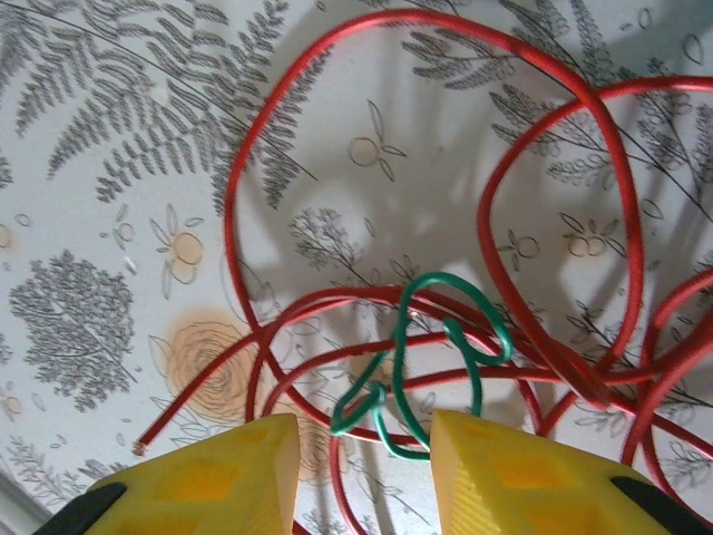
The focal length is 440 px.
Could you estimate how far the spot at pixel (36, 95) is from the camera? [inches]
About 5.8 in from the camera.
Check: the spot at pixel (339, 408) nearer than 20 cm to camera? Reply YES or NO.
YES.
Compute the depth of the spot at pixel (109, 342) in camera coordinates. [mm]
The depth is 160 mm.
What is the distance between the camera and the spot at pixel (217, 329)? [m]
About 0.147 m.
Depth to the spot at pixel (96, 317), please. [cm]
About 15.9 cm.
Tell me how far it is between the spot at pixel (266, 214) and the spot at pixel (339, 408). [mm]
roughly 63 mm
